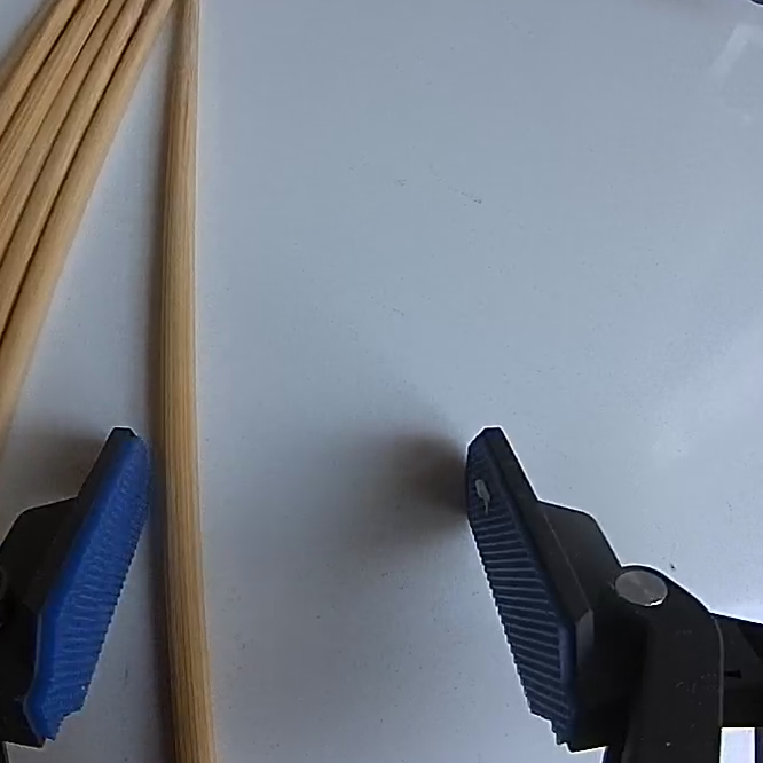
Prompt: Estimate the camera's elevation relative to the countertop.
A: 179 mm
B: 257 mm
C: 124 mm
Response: C

